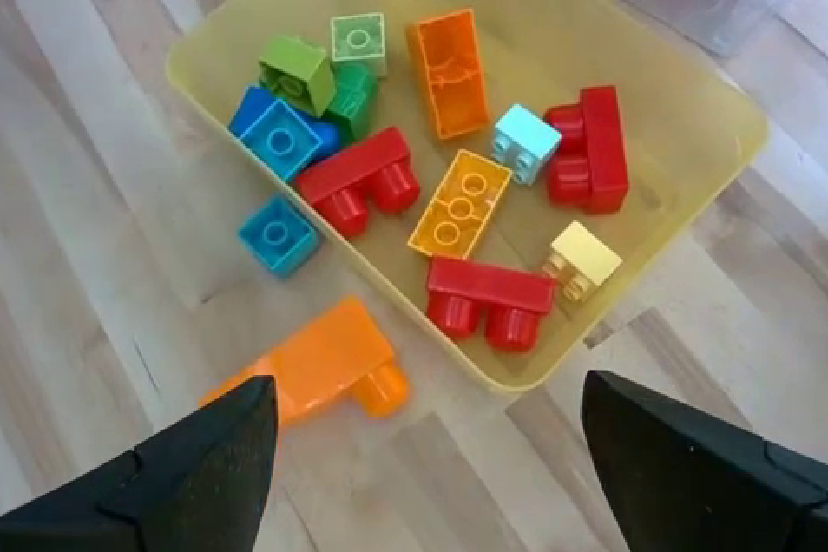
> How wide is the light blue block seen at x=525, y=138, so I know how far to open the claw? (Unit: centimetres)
3.2 centimetres
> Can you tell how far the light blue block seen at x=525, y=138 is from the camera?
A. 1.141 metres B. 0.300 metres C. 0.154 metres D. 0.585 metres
B
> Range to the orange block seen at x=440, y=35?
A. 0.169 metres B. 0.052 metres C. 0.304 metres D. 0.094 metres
C
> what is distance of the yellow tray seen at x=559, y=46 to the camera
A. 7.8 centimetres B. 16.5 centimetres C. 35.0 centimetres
C
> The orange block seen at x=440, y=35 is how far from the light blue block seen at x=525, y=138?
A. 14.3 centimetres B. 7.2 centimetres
B
